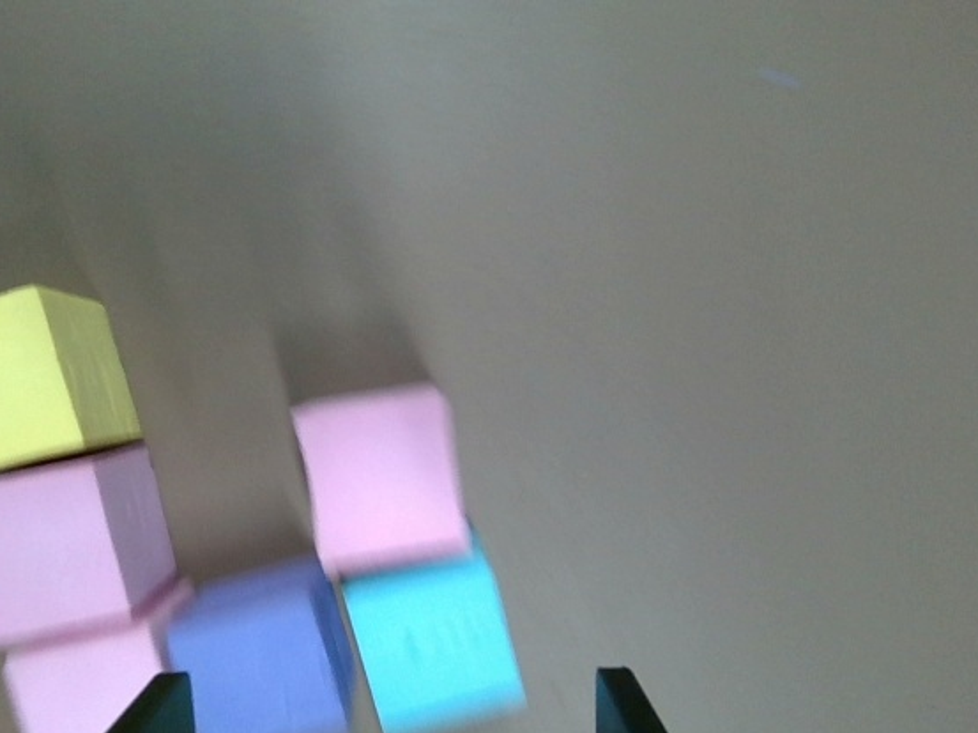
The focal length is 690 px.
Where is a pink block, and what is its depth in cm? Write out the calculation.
Location: (61, 544)
Endpoints: (43, 466), (81, 628)
Size in the image = sqrt((81 - 43)^2 + (628 - 466)^2) = 166 px
Physical size: about 6.6 cm
Depth = focal length * physical size / size in the image = 690 * 6.6 / 166 = 27.4 cm
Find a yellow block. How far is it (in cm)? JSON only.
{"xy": [15, 381], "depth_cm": 26.6}
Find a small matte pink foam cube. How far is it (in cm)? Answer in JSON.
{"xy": [73, 686], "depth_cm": 27.4}
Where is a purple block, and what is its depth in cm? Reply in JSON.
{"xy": [262, 647], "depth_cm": 27.7}
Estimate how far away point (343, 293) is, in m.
0.329
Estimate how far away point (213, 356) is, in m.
0.328
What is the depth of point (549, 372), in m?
0.336
